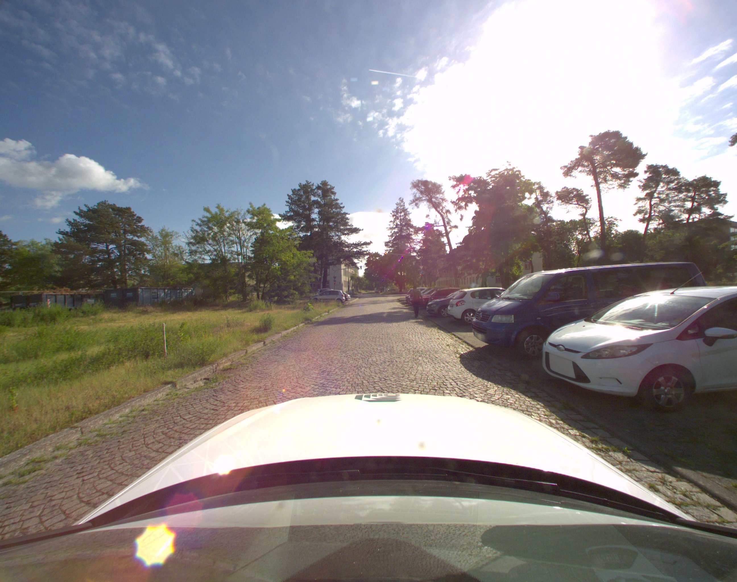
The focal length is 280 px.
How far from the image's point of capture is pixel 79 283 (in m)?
46.7

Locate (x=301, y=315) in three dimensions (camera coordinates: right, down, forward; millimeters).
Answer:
(-3769, 1361, 14482)

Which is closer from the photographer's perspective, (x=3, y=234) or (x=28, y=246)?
(x=28, y=246)

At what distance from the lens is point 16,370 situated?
5288mm

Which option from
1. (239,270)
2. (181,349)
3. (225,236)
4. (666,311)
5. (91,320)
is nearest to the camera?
(666,311)

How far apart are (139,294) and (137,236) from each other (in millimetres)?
40452

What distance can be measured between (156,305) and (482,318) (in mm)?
23459

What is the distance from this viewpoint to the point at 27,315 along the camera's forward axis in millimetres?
12858

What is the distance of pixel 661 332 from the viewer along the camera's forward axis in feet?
11.8

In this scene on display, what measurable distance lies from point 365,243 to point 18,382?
4656cm

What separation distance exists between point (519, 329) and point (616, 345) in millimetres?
2414

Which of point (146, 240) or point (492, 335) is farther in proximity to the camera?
point (146, 240)

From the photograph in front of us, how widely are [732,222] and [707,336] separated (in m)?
59.0

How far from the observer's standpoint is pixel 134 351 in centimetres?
588

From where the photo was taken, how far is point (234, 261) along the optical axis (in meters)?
27.8

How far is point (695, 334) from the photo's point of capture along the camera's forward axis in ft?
11.5

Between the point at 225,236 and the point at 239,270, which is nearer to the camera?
the point at 239,270

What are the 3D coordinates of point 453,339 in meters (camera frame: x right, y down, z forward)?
(2.49, 1.54, 8.60)

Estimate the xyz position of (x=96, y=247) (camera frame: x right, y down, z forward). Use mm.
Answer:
(-48719, -7257, 48519)

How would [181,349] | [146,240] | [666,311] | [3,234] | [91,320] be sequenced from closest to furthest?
[666,311], [181,349], [91,320], [146,240], [3,234]

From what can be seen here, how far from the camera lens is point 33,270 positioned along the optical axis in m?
52.3

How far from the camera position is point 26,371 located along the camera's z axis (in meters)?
4.87

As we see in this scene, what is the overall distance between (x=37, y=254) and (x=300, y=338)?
72.7 meters
